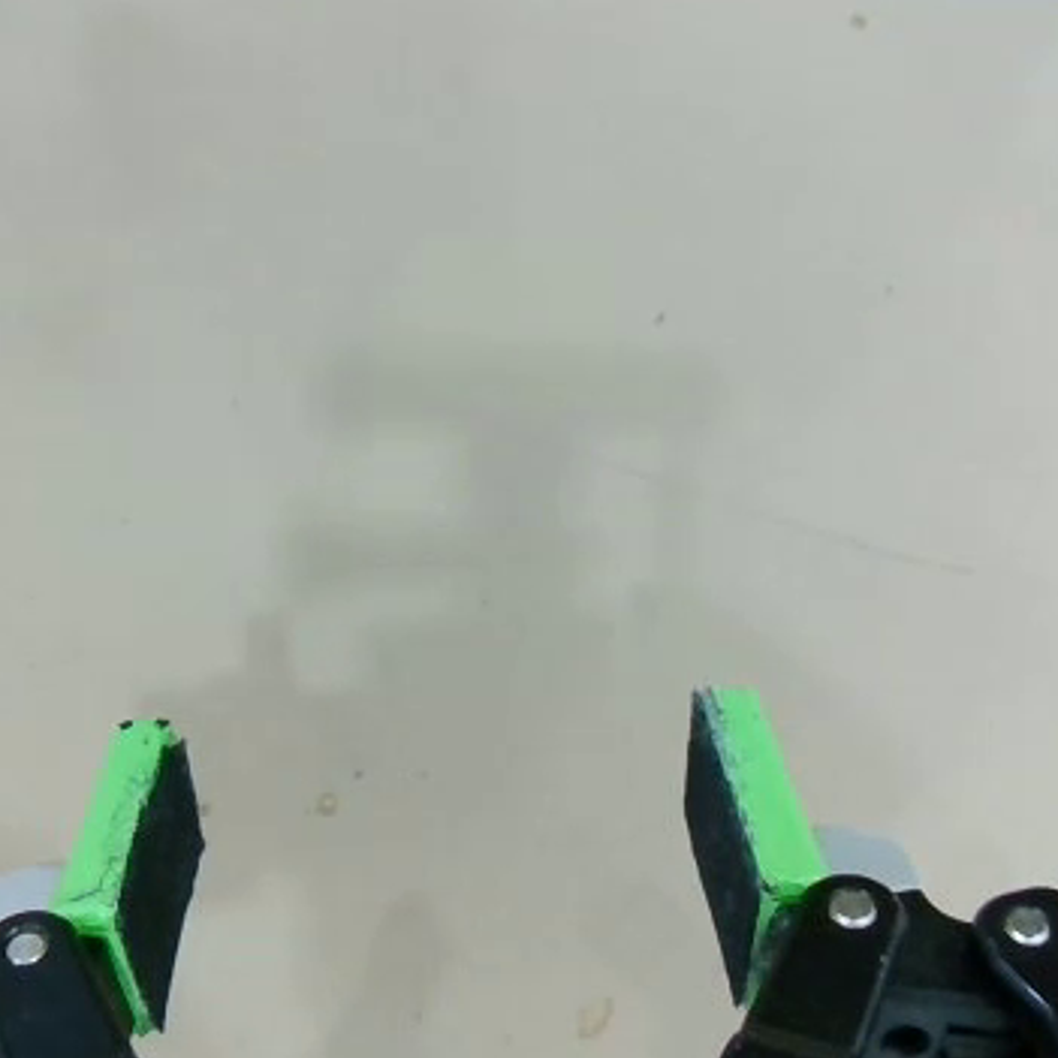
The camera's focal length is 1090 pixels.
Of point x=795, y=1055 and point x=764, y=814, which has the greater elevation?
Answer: point x=795, y=1055
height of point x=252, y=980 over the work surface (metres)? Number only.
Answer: 0.000
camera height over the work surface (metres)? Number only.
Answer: 0.215
